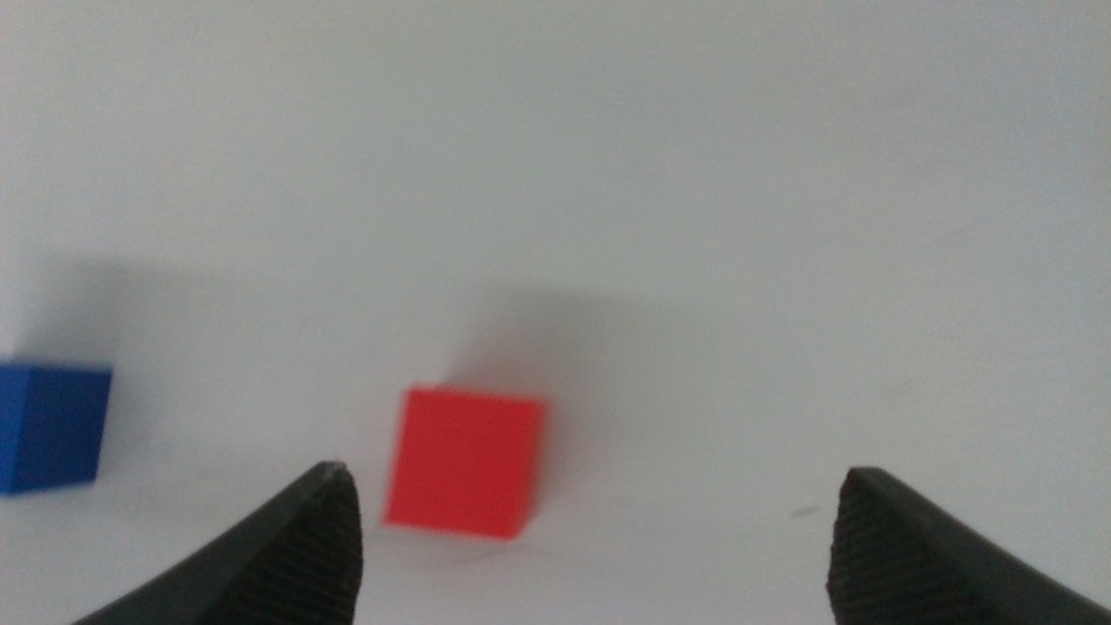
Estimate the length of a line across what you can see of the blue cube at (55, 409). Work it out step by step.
Real size ≈ 5.2 cm
Edges: (55, 365), (55, 488)
Apparent size = 488 − 365 = 123 px
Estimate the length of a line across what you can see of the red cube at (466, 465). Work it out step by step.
Real size ≈ 4.8 cm
Edges: (457, 533), (477, 389)
Apparent size = √((477 − 457)² + (533 − 389)²) = 145 px
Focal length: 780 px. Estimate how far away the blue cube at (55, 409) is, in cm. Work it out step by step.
Distance = focal length × real size ÷ apparent size = 780 × 5.2 ÷ 123 = 33.0 cm
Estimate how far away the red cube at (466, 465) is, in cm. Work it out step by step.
Distance = focal length × real size ÷ apparent size = 780 × 4.8 ÷ 145 = 25.8 cm
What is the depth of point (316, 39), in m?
0.355
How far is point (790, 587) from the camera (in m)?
0.314
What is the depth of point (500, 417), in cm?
26.2
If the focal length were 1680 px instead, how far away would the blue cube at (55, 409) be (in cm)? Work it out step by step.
Distance = focal length × real size ÷ apparent size = 1680 × 5.2 ÷ 123 = 71.0 cm
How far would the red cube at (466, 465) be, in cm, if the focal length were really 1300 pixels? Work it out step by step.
Distance = focal length × real size ÷ apparent size = 1300 × 4.8 ÷ 145 = 43.0 cm
